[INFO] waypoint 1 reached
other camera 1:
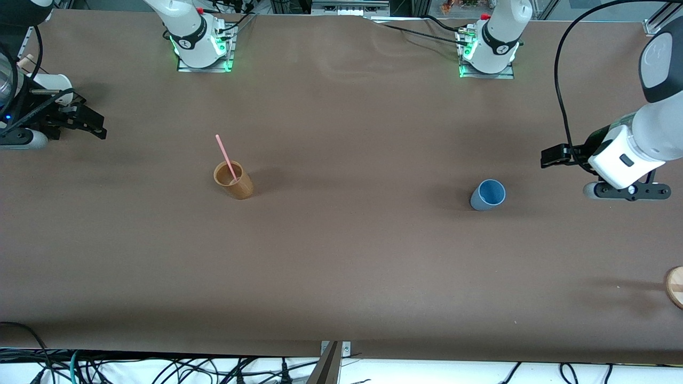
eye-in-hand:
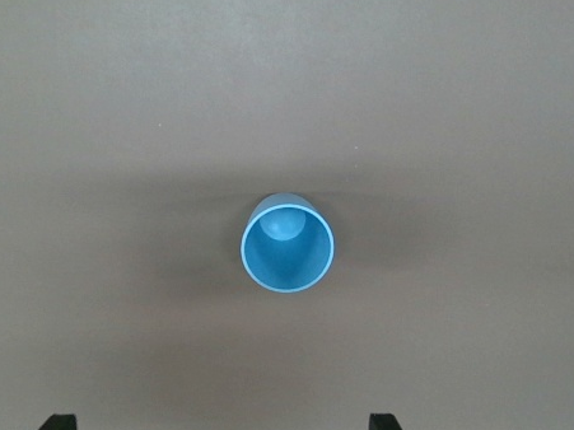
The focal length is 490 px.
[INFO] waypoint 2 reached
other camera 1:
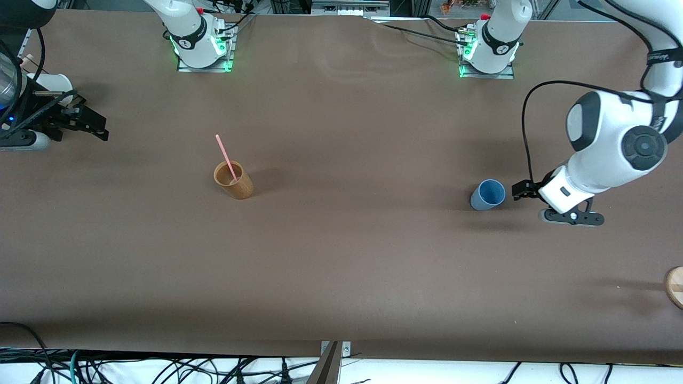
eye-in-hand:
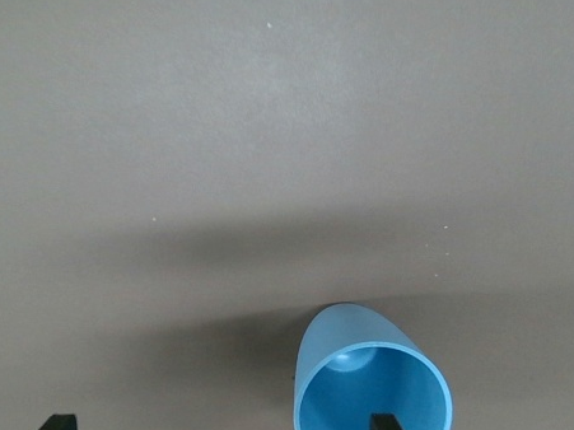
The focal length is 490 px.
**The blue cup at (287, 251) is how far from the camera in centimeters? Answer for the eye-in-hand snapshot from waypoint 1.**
50.6 centimetres

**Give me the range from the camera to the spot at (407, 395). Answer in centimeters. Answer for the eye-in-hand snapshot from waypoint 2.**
30.2 centimetres

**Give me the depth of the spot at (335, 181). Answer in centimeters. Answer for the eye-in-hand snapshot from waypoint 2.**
32.8 centimetres

